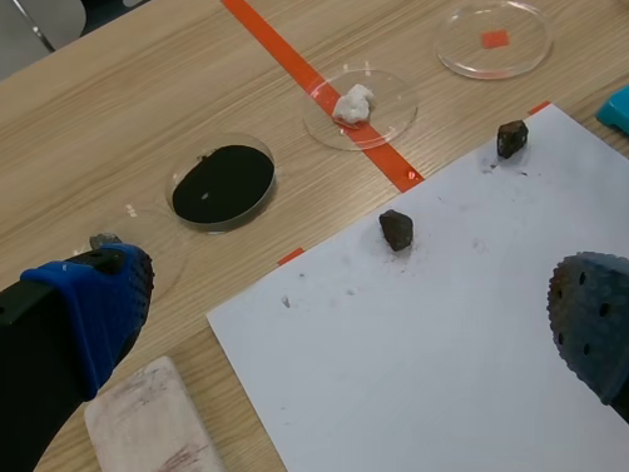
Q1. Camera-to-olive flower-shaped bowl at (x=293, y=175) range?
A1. I don't see the olive flower-shaped bowl anywhere in the frame.

Q2. Give the pixel coordinates of the white paper sheet.
A2. (x=454, y=371)

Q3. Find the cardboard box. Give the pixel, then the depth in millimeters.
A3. I don't see the cardboard box anywhere in the frame.

